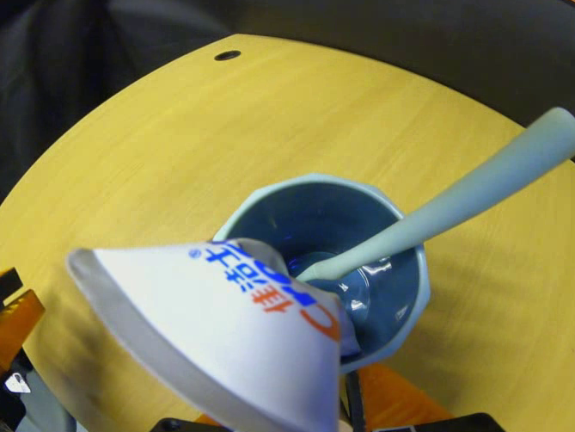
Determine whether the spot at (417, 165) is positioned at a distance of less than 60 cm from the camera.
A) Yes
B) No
A

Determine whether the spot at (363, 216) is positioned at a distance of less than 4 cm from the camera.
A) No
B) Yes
A

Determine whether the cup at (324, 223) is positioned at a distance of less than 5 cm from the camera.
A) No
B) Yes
A

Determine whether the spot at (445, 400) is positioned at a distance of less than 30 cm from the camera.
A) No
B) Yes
B

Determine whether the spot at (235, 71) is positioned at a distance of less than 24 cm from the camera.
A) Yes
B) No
B

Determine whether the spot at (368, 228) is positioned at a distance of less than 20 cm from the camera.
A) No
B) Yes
B

